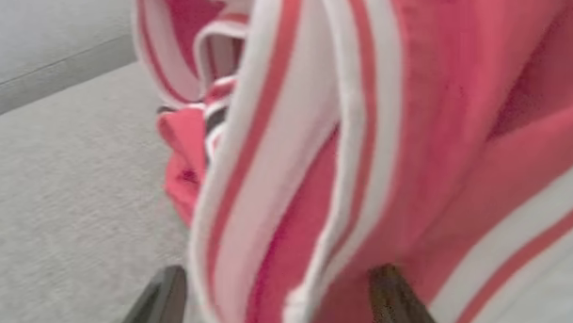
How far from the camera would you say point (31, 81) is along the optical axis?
422 mm

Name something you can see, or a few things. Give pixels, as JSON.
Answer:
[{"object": "striped hem", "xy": [276, 213]}]

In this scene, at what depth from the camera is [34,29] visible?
18.33 inches

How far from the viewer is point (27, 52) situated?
1.441 feet

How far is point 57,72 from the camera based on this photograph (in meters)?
0.434
